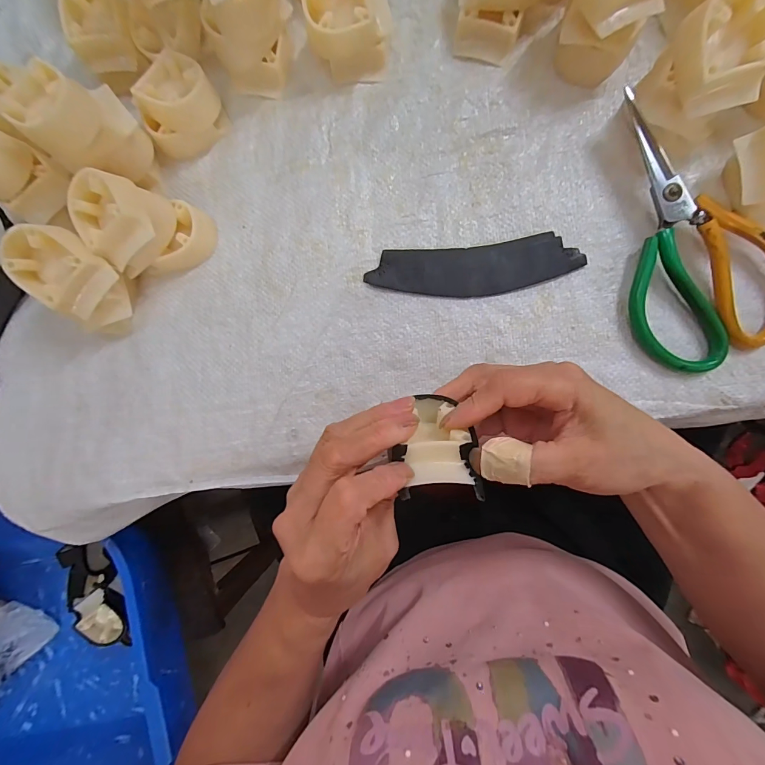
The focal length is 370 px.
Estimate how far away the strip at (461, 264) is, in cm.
27.8
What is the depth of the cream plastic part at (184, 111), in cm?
29.0
